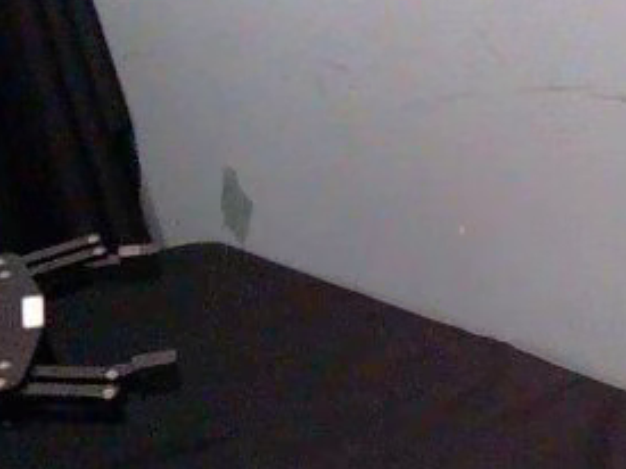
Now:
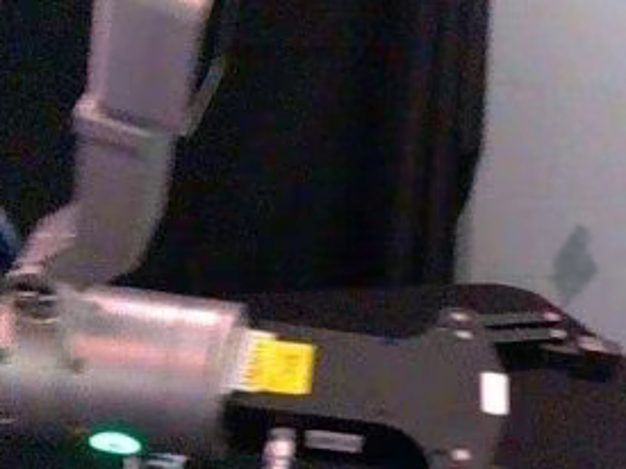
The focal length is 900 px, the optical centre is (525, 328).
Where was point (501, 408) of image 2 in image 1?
[39, 321]
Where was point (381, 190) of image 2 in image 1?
[45, 191]
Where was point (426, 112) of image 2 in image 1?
[61, 104]
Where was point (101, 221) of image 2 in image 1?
out of view
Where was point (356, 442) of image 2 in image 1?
out of view
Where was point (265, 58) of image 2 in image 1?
out of view
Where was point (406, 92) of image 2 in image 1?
[32, 90]
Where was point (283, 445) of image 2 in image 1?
out of view
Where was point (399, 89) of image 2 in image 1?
[25, 89]
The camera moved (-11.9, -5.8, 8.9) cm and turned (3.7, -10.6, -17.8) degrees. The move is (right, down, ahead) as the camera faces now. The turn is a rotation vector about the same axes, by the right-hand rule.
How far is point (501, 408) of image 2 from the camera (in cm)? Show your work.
Match in image 1: (39, 321)
Lens distortion: small
Corrected for the turn = (39, 321) rotated by (-3.7, 10.6, 17.8) degrees = (250, 264)
Disparity in x = 250 - 501 = -251 px
Pixels from centre = 250 - 525 = -275 px
Depth = (focal length · move right - pixels from centre · move ahead) / disparity = (900 · (-11.9) - (-275) · 8.9) / (-251) = (-10710 - (-2447.5)) / (-251) = -8262.5 / (-251) = 32.9 cm
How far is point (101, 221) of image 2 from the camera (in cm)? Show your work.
Match in image 1: out of view, so can't triangulate
Depth by eye ≈ 25.9 cm
